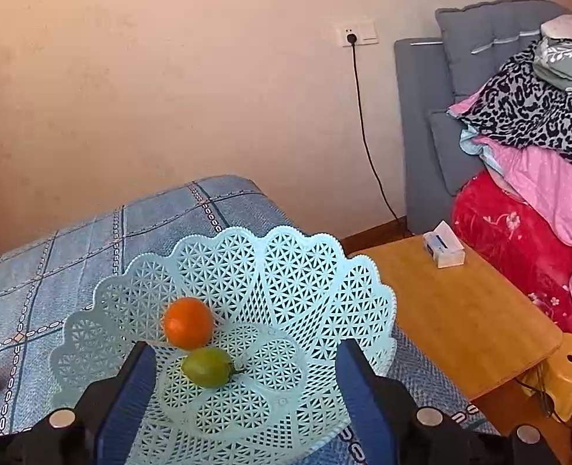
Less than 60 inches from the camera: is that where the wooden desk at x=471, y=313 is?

Yes

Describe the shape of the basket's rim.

The rim is round with a scalloped, wavy edge.

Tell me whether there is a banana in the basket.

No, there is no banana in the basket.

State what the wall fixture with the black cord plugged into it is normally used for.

Supplying electrical power

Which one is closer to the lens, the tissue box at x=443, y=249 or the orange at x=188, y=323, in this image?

The orange

